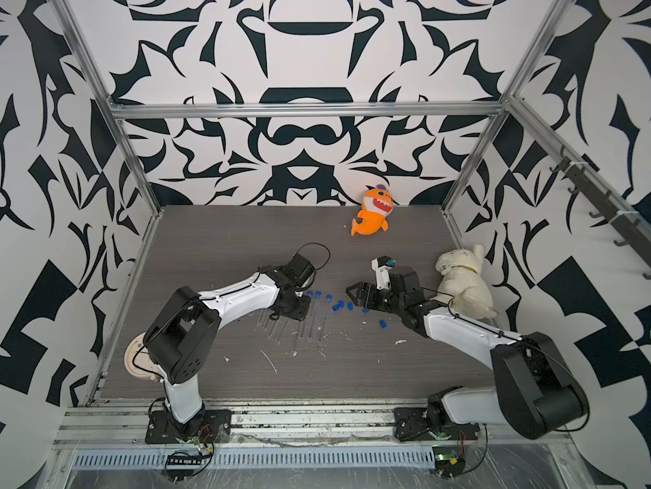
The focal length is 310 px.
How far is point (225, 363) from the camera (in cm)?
85.5
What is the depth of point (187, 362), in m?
0.467
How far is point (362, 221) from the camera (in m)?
1.145
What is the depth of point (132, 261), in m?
1.138
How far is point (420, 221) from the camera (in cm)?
123.6
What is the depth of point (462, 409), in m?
0.603
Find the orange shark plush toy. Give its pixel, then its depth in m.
(377, 203), 1.142 m
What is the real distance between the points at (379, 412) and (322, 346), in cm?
21.1
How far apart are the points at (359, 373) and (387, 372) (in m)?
0.078
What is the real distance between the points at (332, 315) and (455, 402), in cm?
39.4
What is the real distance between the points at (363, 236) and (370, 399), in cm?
54.6
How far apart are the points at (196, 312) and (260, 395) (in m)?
0.410
